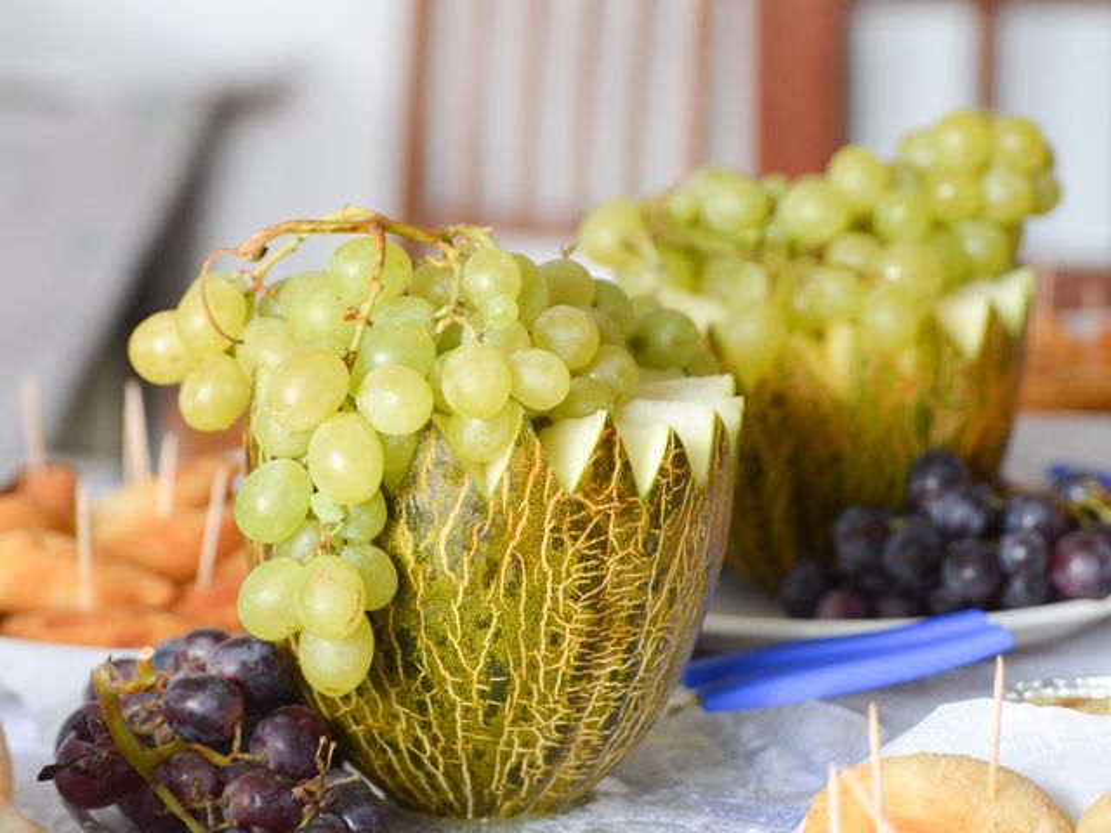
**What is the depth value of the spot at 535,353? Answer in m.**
Roughly 0.73 metres

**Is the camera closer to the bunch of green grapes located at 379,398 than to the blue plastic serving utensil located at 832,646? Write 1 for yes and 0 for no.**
1

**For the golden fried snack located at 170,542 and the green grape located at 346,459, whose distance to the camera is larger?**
The golden fried snack

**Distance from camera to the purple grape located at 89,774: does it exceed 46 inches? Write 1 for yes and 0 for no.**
0

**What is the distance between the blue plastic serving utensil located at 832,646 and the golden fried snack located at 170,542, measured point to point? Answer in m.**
Roughly 0.27 metres

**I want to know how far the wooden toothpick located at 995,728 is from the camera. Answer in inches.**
Roughly 27 inches

